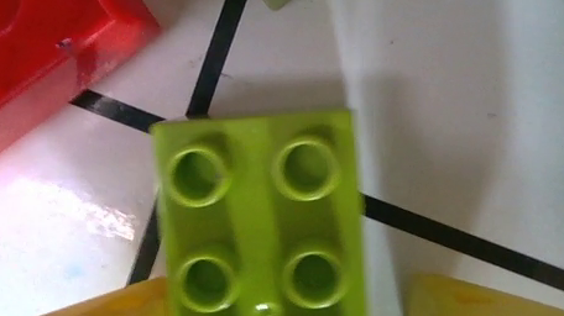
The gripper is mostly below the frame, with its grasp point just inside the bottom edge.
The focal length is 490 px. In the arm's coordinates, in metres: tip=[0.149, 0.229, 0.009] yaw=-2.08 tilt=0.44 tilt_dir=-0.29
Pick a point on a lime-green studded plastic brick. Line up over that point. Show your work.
Lime-green studded plastic brick: pixel (260, 264)
Where the gripper would land: (294, 301)
Gap right in the picture ≈ -0.004 m
Gap up in the picture ≈ 0.011 m
Picture right, in the arm's axes = (cos(yaw), sin(yaw)) = (cos(-2.08), sin(-2.08)) = (-0.487, -0.873)
Picture up, in the arm's axes = (-sin(yaw), cos(yaw)) = (0.873, -0.487)
Move = gap right × picture right + gap up × picture up = -0.004 × (-0.487, -0.873) + 0.011 × (0.873, -0.487) = (0.012, -0.002) m
New position = tip + move = (0.149, 0.229) + (0.012, -0.002) = (0.161, 0.227) m
Length of the move = √(0.012² + (-0.002)²) = 0.012 m
Lined up before moving (within 0.02 m)? 0.012 < 0.02, so yes
